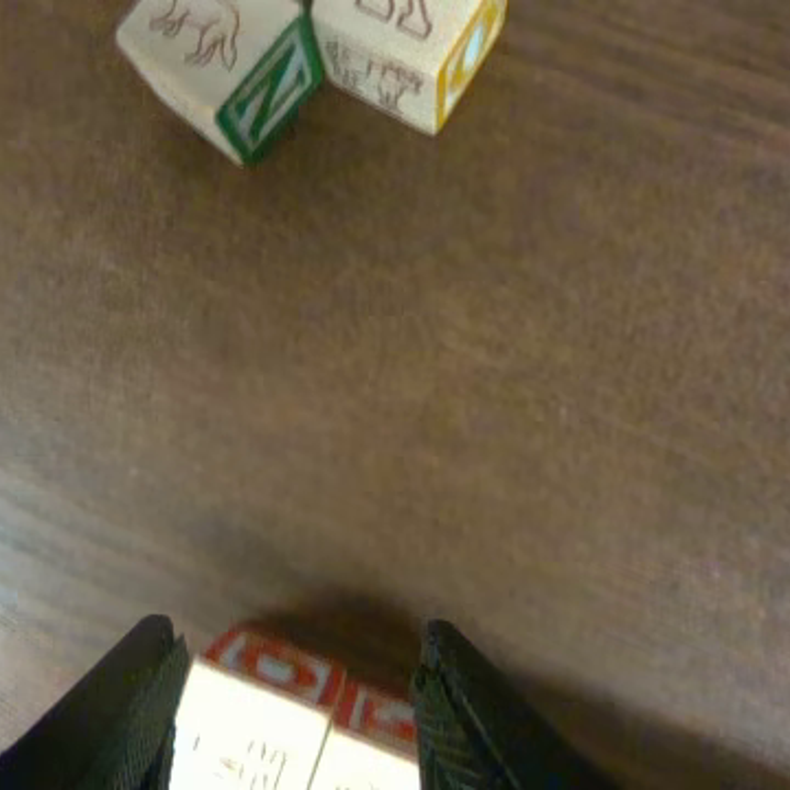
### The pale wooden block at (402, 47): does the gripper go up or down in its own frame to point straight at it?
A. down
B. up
B

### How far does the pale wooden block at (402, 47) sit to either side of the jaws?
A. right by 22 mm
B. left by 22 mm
A

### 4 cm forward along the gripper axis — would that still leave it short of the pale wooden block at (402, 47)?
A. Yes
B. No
A

